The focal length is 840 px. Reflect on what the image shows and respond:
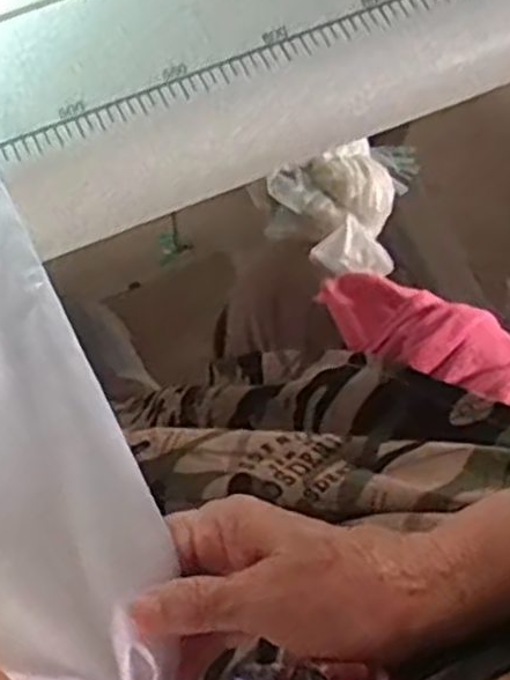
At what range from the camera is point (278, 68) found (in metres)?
0.390

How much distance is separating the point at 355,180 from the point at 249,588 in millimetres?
338

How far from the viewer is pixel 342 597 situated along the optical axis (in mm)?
291

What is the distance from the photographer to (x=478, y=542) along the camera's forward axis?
309 millimetres

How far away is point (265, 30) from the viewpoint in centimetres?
39.6

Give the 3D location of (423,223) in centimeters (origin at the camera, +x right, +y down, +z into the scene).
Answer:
(18.6, -12.7, 98.0)

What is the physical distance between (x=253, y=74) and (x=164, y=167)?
0.057 m

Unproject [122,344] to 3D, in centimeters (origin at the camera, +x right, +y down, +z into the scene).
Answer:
(-14.7, 0.6, 90.8)

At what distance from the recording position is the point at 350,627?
0.291 meters

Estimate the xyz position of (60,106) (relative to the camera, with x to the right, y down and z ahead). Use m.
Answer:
(-0.088, -0.103, 0.376)

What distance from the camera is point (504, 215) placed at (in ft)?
3.461

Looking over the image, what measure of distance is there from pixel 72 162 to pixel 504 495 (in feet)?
0.744

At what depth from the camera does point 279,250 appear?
59.9 cm

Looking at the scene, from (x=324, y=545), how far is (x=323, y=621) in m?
0.027

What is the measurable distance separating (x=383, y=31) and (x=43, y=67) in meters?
0.154

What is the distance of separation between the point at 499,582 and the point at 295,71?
235 mm

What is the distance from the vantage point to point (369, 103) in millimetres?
402

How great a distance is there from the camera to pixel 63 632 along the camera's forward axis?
31.2cm
